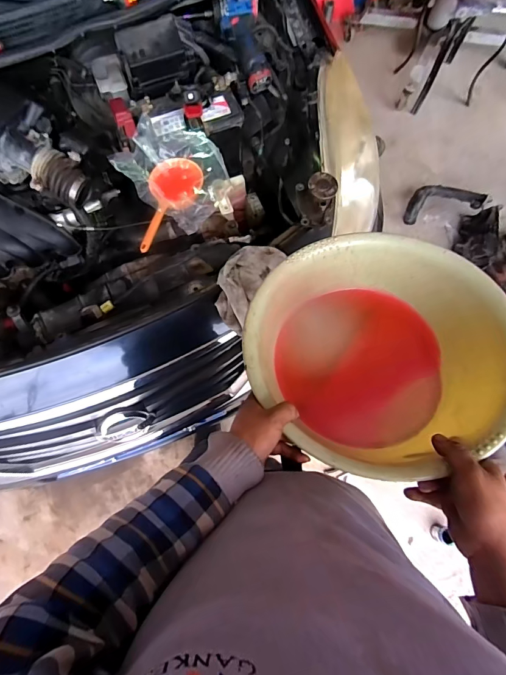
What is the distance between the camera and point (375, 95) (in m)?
1.94

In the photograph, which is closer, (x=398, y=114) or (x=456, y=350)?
(x=456, y=350)

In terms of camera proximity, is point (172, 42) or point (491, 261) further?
point (491, 261)

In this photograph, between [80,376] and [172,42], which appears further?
[80,376]

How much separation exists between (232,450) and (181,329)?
61.8cm

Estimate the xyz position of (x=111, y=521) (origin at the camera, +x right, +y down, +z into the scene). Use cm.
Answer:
(-14.2, 18.4, 36.3)

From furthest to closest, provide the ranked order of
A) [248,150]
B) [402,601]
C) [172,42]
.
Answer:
[248,150], [172,42], [402,601]

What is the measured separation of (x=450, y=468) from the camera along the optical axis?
0.43 meters

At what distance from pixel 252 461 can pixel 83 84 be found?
1.06 metres

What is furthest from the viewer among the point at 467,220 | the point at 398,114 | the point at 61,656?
the point at 398,114

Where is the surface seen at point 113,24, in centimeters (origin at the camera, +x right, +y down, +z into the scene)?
(-28.8, -64.1, 75.6)

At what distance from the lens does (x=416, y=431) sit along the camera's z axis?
0.59 meters

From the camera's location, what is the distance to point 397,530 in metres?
1.37

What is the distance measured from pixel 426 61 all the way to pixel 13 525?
105.81 inches

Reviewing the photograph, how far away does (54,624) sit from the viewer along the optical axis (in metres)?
0.27

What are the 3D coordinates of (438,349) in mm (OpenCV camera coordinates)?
(300, 21, 628)

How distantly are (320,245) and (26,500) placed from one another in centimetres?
137.1

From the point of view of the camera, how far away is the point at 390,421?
1.984ft

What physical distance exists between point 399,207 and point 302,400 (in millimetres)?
1480

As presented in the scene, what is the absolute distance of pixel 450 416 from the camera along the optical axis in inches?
21.89

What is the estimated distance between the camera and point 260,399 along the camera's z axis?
48.7 cm

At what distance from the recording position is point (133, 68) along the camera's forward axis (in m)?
0.83

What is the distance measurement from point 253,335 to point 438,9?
7.147ft
